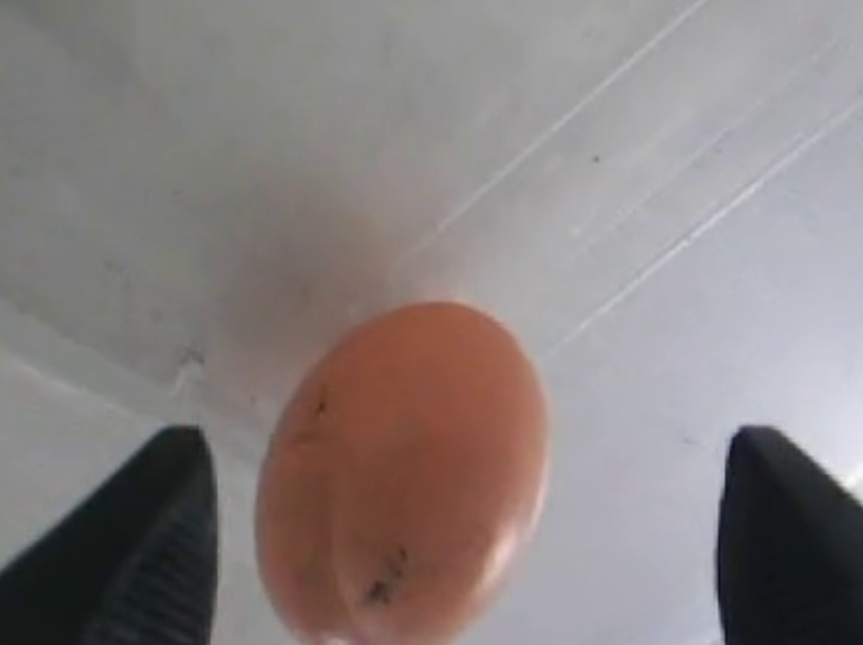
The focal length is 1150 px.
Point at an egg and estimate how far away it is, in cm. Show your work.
Position in the image: (408, 482)
Edges: (303, 644), (497, 322)
Apparent size = sqrt((497 - 303)^2 + (644 - 322)^2) = 376 px
True size: about 5.4 cm
Distance from the camera = focal length * true size / apparent size = 1150 * 5.4 / 376 = 16.5 cm
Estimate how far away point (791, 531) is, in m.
0.10
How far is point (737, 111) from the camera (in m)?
0.19
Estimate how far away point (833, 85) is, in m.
0.20
